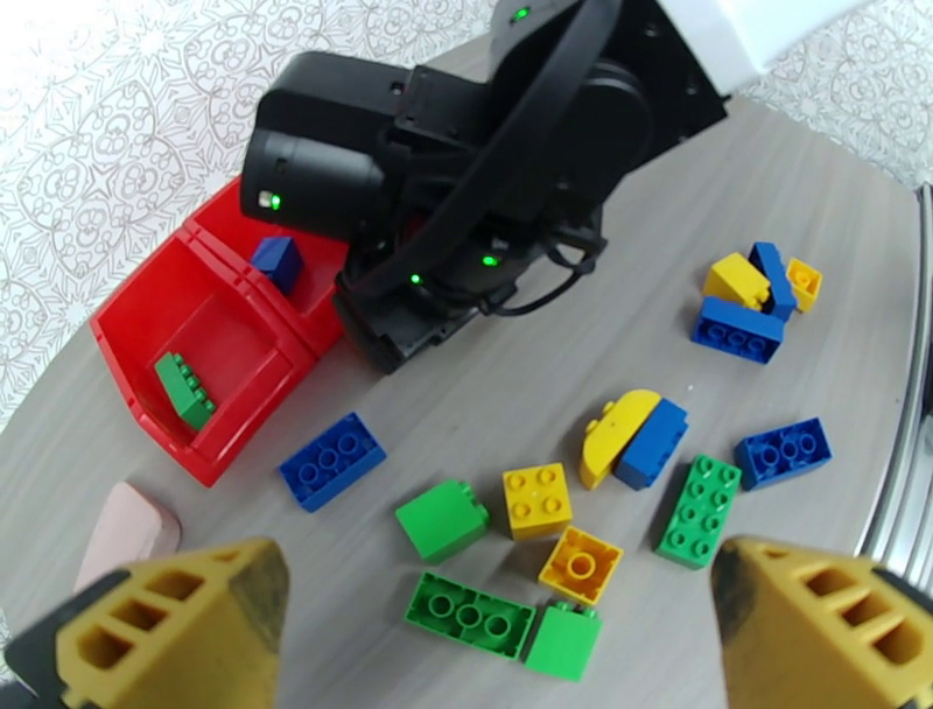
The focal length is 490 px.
Q1. Which side of the yellow lego located at (610, 434) is the midpoint between the blue brick located at (344, 451) and the yellow lego located at (610, 434), right or left?
A1. left

Q2. Quick one, camera's view: which side of the yellow lego located at (610, 434) is closer to the gripper, left or right?
A2. left

Q3. With the picture turned half a revolution, where would the blue brick located at (344, 451) lie relative to the gripper, left or right?
A3. right

